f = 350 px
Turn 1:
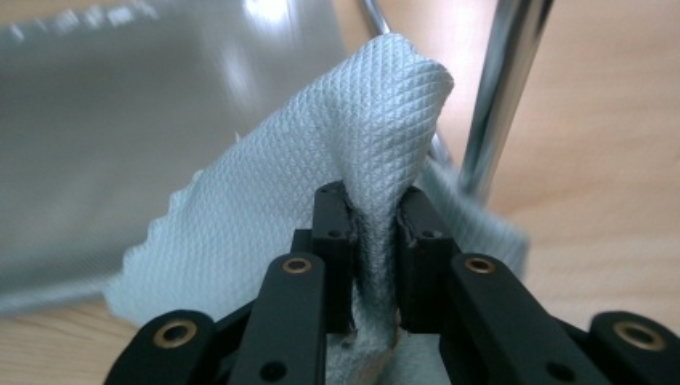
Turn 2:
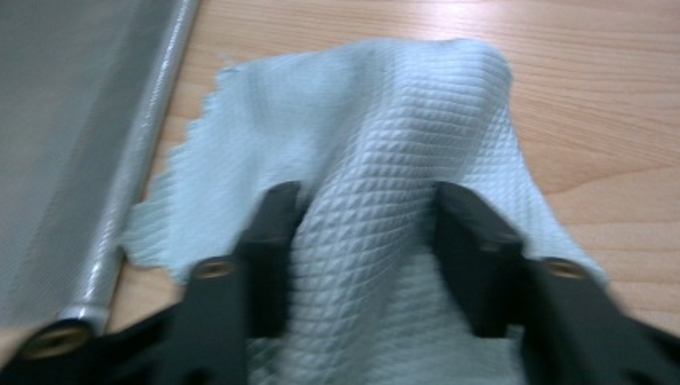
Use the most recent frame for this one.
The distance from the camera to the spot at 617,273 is 108 mm.
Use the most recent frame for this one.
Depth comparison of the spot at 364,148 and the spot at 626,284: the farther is the spot at 626,284.
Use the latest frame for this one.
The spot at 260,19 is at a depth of 171 mm.
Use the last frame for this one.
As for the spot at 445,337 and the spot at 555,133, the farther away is the spot at 555,133.
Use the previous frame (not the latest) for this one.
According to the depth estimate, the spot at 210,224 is 113 mm from the camera.
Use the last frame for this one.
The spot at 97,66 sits 154 mm from the camera.
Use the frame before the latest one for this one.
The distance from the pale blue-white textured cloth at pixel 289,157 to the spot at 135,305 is 68 mm.
